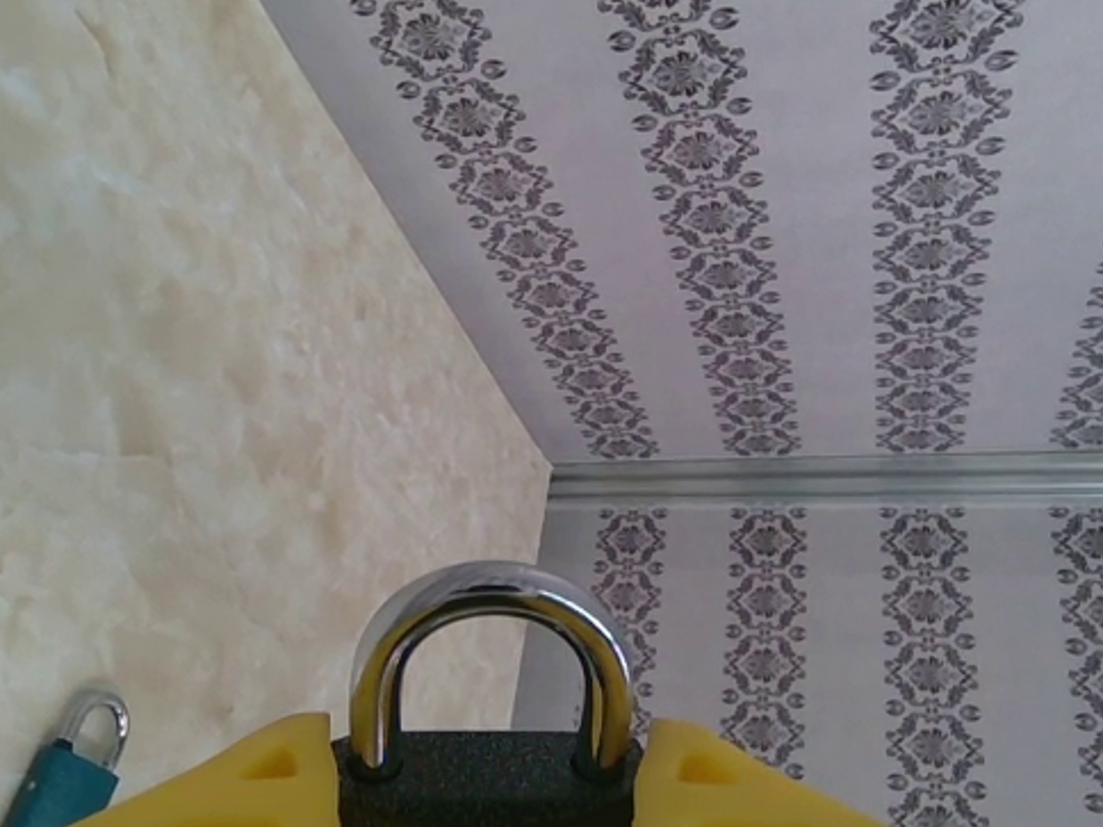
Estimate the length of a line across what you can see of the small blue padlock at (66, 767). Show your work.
True size ≈ 3.4 cm
Endpoints: (37, 752), (112, 792)
Size in pixels = √((112 − 37)² + (792 − 752)²) = 85 px
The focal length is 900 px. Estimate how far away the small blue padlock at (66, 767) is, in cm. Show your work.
Distance = focal length × true size / size in pixels = 900 × 3.4 / 85 = 36.0 cm
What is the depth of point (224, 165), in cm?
45.1
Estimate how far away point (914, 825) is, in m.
0.695
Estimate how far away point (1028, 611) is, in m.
0.736
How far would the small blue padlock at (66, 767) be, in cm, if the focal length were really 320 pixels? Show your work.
Distance = focal length × true size / size in pixels = 320 × 3.4 / 85 = 12.8 cm
